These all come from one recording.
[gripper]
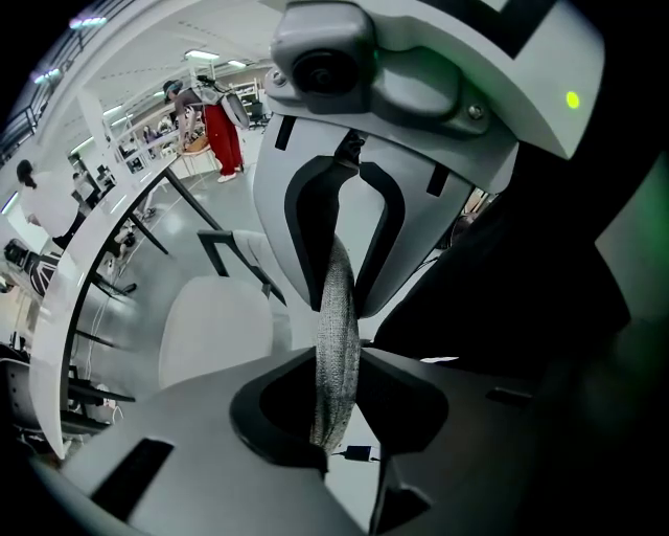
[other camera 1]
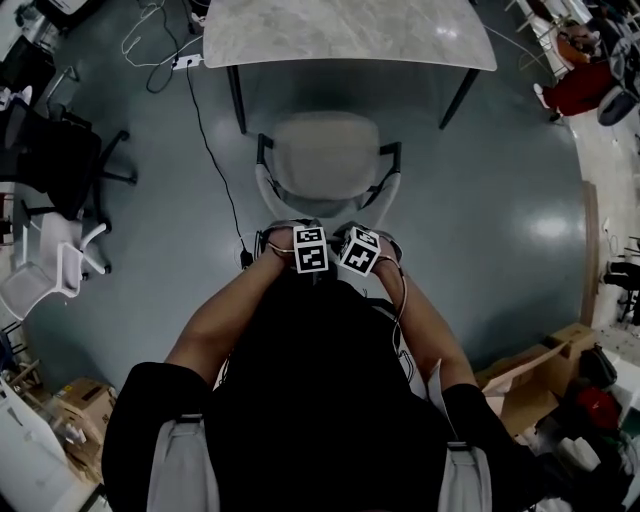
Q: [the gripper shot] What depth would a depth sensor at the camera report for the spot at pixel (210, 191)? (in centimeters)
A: About 159 cm from the camera.
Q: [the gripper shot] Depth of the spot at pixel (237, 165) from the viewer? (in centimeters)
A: The depth is 166 cm.
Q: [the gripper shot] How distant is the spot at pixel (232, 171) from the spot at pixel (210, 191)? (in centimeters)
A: Around 38 cm.
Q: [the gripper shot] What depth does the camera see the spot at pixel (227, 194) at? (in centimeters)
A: About 156 cm.
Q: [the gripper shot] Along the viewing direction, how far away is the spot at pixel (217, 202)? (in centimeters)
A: Depth: 147 cm.
